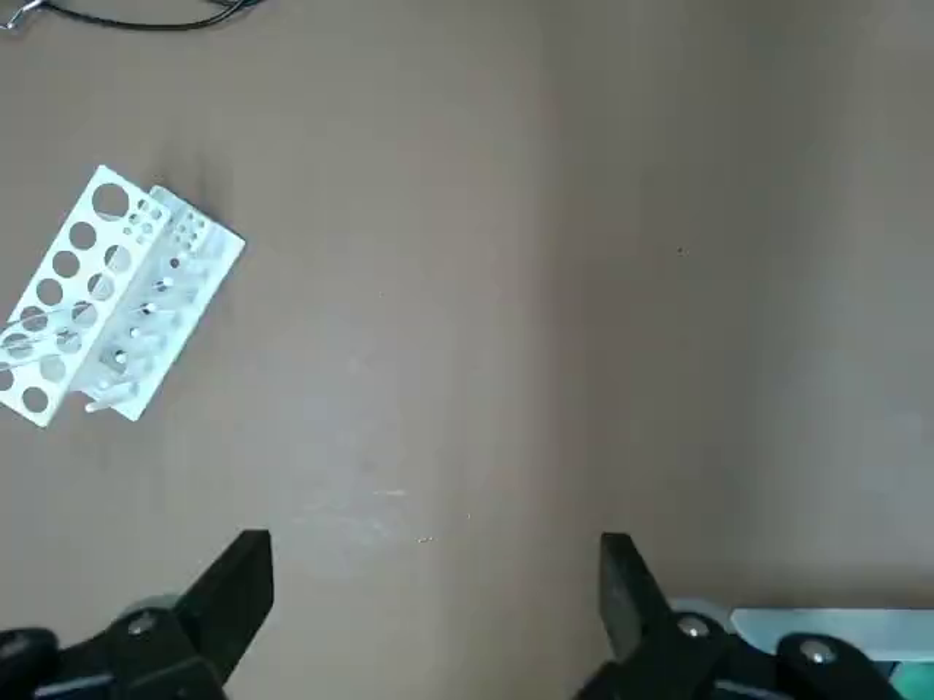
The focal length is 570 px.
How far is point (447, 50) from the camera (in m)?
0.536
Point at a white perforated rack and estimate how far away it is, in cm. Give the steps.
Location: (127, 277)
Endpoints: (38, 425), (176, 197)
Size in the image = √((176 - 38)² + (425 - 197)²) = 267 px
True size ≈ 23.7 cm
Depth = focal length × true size / size in the image = 570 × 23.7 / 267 = 50.6 cm
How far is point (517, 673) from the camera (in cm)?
61.4
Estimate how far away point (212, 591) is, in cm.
10.9
